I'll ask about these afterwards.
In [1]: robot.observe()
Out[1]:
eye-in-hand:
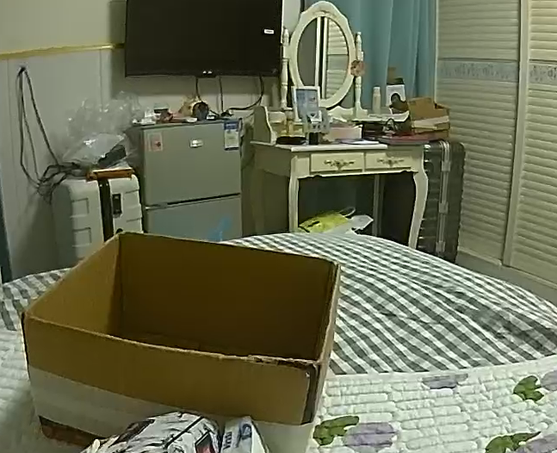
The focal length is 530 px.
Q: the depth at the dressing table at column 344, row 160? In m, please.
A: approx. 2.22 m
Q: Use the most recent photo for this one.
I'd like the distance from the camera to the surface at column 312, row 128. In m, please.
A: approx. 2.30 m
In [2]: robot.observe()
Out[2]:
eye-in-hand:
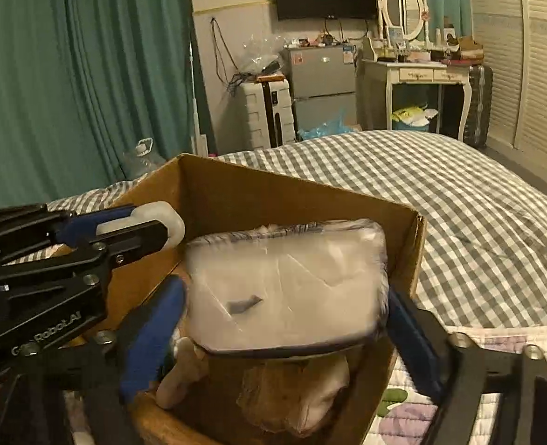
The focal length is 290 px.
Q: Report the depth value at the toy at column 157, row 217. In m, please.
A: approx. 0.16 m
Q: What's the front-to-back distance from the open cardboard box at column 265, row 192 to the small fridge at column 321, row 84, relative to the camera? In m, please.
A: approx. 1.27 m
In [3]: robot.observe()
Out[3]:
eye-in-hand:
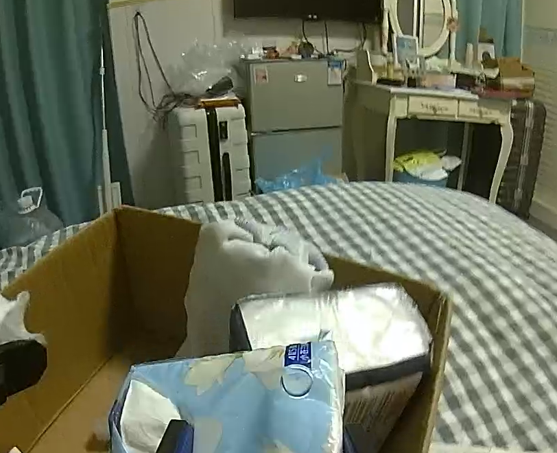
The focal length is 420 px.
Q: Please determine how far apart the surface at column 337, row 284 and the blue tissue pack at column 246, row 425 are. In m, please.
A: approx. 0.13 m
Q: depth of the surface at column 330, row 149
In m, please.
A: approx. 1.78 m
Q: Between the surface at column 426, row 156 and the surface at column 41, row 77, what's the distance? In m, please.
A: approx. 1.86 m
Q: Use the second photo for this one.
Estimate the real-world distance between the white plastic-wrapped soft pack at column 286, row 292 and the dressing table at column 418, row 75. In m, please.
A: approx. 1.88 m
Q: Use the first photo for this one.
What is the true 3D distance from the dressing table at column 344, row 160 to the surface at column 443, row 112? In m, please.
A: approx. 0.66 m
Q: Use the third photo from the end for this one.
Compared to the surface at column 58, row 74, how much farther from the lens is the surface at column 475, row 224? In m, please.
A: approx. 0.74 m
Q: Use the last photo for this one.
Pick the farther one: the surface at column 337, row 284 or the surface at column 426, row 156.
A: the surface at column 426, row 156
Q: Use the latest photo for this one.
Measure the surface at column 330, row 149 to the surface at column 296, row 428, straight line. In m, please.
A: approx. 1.73 m
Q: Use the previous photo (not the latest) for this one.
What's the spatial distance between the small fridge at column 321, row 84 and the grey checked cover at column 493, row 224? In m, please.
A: approx. 1.46 m
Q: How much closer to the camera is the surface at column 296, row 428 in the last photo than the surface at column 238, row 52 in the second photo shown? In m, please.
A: 1.53 m
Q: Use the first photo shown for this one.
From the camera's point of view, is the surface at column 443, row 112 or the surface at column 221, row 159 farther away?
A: the surface at column 443, row 112
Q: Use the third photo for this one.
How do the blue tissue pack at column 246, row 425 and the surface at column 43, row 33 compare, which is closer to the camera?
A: the blue tissue pack at column 246, row 425
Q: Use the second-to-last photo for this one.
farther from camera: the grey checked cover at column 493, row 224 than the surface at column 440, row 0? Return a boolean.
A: false
